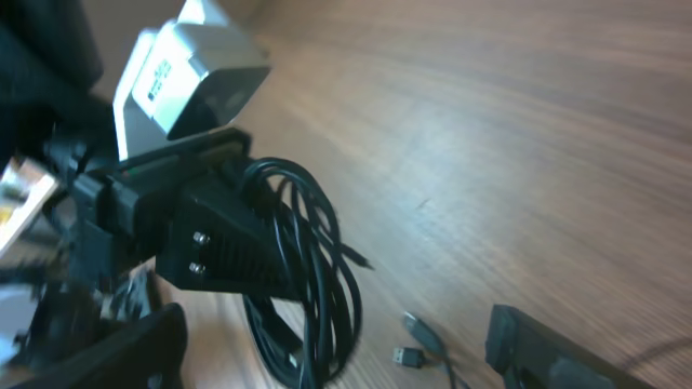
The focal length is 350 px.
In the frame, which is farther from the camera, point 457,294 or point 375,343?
point 375,343

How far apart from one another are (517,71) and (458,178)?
0.423 ft

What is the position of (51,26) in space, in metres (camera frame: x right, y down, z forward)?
(-0.130, -0.075, 0.155)

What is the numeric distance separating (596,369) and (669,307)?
22.8cm

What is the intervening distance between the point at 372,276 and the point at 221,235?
21.6 cm

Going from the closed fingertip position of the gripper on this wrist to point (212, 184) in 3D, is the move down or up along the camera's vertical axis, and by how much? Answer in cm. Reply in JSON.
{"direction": "up", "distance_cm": 3.9}

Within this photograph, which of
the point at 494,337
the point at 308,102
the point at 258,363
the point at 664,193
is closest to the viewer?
the point at 494,337

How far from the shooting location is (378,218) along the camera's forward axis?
373 mm

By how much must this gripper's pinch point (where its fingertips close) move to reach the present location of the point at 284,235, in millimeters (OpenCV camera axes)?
(-27, -16, 69)

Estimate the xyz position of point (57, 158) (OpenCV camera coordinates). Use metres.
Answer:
(-0.144, -0.018, 0.176)

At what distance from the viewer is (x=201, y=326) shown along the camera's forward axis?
45.8cm

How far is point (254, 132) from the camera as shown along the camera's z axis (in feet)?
1.968

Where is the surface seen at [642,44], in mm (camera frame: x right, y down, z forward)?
(257, -128, 297)

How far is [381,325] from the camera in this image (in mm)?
319

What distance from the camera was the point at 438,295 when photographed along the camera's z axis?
0.991 ft

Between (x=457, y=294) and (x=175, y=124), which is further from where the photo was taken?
(x=457, y=294)

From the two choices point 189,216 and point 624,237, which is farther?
point 624,237

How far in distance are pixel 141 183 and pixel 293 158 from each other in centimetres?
36.1

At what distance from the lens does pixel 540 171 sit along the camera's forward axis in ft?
0.982

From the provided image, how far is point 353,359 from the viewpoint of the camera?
1.050 ft

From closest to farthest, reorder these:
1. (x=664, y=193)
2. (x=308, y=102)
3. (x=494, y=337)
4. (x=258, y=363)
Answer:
(x=494, y=337) < (x=664, y=193) < (x=258, y=363) < (x=308, y=102)

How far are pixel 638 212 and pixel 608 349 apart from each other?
3.89 inches

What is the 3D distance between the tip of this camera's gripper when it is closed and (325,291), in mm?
64

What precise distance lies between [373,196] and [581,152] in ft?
0.644

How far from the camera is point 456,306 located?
29.0cm

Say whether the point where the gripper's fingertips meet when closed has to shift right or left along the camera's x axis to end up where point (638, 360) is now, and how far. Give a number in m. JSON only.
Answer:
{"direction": "right", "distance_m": 0.184}

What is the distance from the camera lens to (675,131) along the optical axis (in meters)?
0.257
